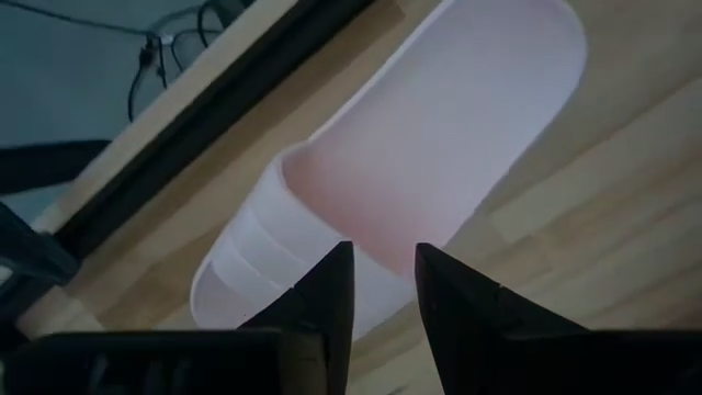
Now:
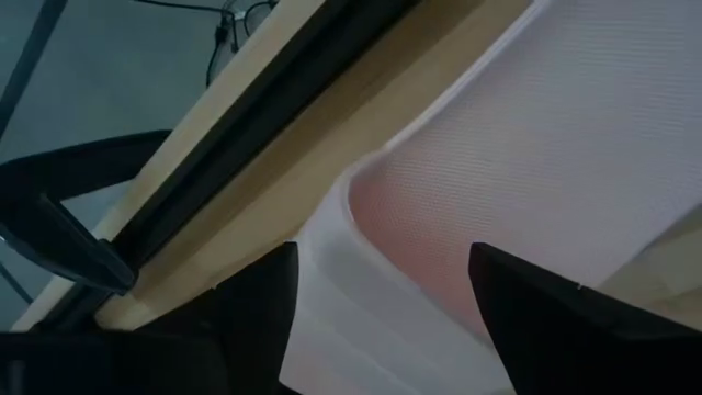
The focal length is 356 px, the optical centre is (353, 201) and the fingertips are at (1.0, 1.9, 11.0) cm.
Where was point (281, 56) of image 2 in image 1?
[231, 69]
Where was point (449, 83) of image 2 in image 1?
[355, 92]
